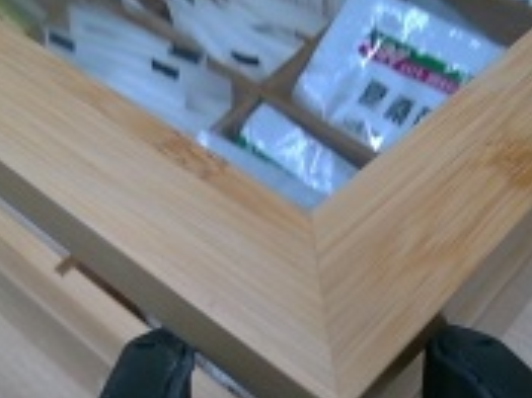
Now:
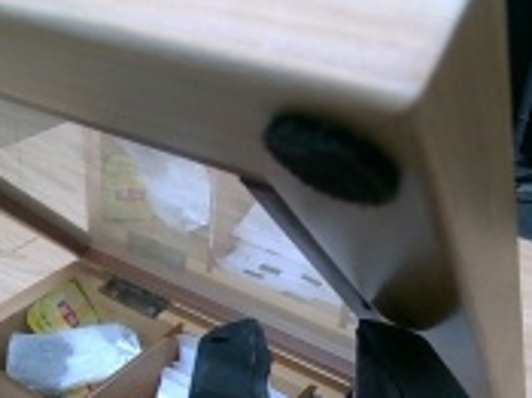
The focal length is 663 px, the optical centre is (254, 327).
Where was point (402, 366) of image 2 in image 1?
on the gripper
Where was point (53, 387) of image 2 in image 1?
out of view
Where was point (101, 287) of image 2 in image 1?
out of view
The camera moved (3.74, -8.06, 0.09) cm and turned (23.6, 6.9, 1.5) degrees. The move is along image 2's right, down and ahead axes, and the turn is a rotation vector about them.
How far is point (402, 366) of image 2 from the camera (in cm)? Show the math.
In image 1: it moves with the camera, so can't triangulate
Depth by eye ≈ 9.1 cm
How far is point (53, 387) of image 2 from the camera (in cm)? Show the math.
In image 1: out of view, so can't triangulate
Depth by eye ≈ 28.3 cm
